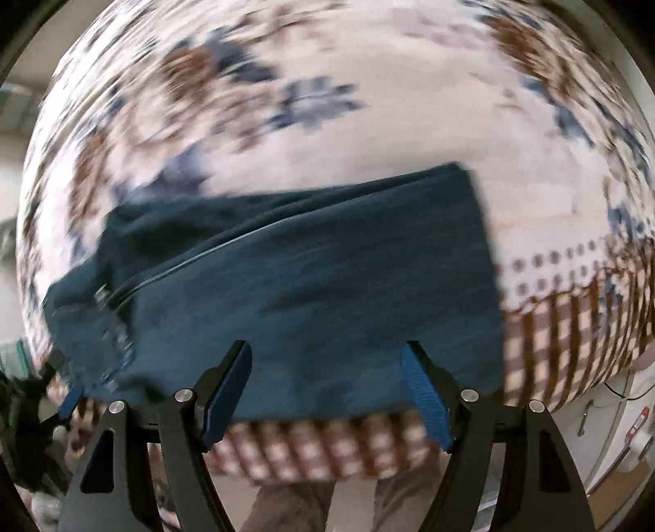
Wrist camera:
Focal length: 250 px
(1) Distance of pixel (x=421, y=382) from the lens, in millimetres?
Solution: Estimated at 84 millimeters.
(2) How far is pixel (x=508, y=372) from where the picture was taken, in millimetres?
Solution: Roughly 144 millimeters from the viewpoint.
(3) Need depth of pixel (x=303, y=348) from the camera. Answer in millimetres.
Solution: Approximately 157 millimeters.
(4) Kindly provide the distance between pixel (x=333, y=80) and pixel (x=164, y=381). Answer in millimetres.
Solution: Around 291 millimeters, point to point.
